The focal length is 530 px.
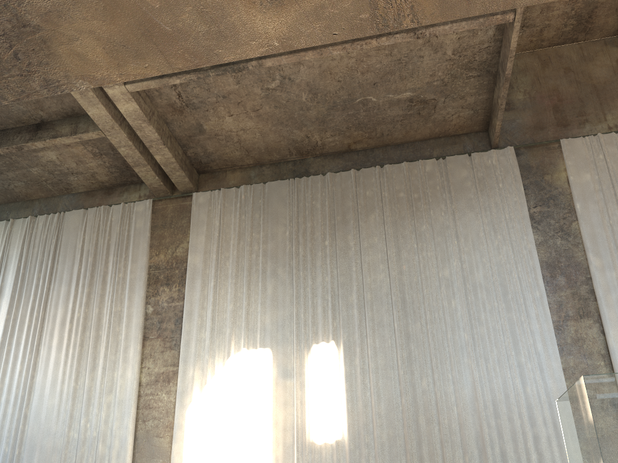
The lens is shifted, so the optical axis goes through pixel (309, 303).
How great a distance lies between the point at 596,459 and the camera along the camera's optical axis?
44.3 meters

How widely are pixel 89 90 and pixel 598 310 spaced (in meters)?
10.8

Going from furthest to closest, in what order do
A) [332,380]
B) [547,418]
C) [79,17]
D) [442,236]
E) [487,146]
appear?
[487,146] > [442,236] > [332,380] > [547,418] > [79,17]

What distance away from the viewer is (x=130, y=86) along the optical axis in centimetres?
1022

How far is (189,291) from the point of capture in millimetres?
12206

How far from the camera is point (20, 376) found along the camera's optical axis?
1225cm

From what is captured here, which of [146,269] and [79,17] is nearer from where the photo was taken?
[79,17]

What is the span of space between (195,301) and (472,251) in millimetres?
6170

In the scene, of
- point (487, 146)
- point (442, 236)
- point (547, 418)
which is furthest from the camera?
point (487, 146)

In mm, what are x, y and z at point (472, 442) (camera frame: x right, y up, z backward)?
(3006, -2575, -9767)

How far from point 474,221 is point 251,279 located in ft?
16.5

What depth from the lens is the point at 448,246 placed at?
11.3m

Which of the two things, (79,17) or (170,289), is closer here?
(79,17)

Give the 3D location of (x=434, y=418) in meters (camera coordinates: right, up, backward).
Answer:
(2.40, -2.20, -10.10)

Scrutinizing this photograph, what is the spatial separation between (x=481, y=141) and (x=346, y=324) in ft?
17.9

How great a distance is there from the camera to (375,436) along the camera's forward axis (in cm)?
1011

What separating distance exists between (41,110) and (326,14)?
407 inches

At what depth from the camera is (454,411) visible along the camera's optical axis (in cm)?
1004

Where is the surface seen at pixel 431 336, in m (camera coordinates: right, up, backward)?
(2.46, -0.66, -10.64)

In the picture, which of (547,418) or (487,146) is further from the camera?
(487,146)

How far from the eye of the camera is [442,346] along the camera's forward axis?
10531mm

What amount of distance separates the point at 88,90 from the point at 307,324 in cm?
633

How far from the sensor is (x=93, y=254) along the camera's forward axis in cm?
1314
